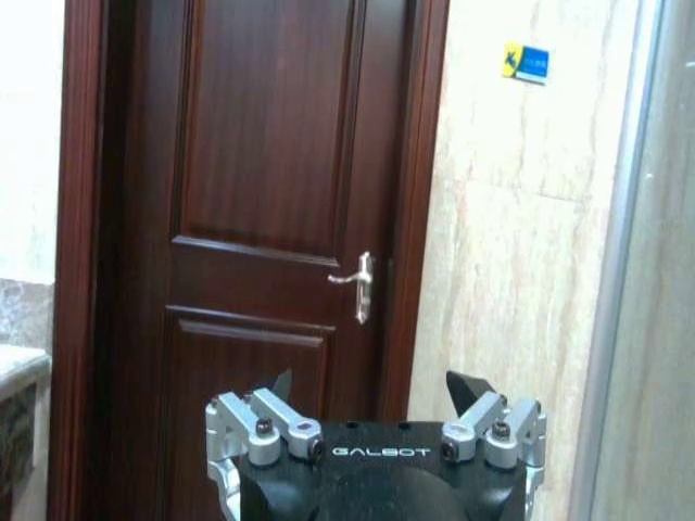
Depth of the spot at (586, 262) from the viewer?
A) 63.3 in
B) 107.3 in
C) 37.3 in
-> C
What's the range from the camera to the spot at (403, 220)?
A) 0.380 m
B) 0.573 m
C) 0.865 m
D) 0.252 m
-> C
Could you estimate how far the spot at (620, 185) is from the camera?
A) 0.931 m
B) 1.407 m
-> A
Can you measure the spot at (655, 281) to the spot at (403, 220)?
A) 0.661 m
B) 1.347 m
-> A
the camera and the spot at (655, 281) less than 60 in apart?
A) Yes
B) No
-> A
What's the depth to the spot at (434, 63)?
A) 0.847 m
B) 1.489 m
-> A
